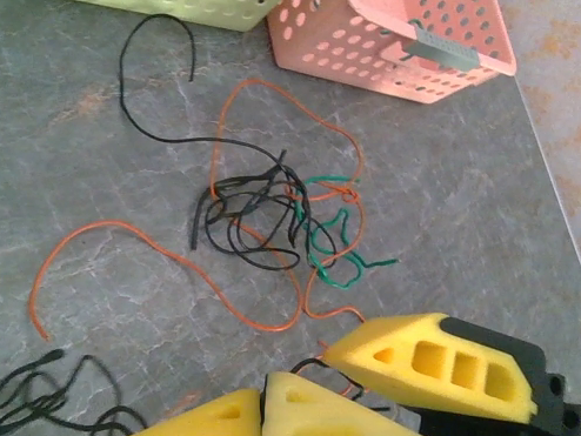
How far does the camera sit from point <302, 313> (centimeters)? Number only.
29.7
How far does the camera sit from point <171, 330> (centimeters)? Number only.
23.9
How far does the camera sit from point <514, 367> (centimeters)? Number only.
15.5
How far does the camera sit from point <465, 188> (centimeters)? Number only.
46.7
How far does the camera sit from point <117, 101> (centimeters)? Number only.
25.8
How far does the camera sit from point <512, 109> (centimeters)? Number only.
59.2
